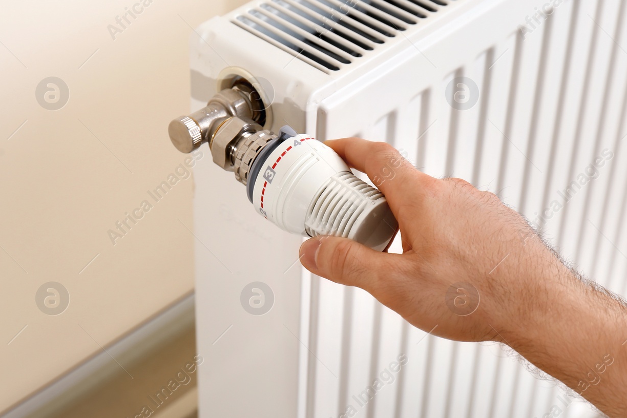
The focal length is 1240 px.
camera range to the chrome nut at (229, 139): 0.661 m
